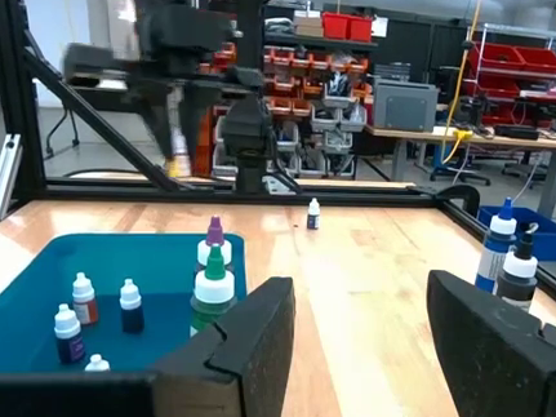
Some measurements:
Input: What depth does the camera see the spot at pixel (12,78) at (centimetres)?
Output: About 67 cm.
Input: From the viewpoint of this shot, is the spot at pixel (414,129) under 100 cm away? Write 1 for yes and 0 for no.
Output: 0
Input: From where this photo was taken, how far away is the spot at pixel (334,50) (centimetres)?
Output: Depth: 213 cm.
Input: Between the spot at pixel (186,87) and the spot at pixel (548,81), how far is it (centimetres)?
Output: About 387 cm.
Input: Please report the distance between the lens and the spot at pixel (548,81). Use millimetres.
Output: The depth is 3311 mm.
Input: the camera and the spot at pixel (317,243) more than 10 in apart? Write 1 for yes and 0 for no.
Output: 1
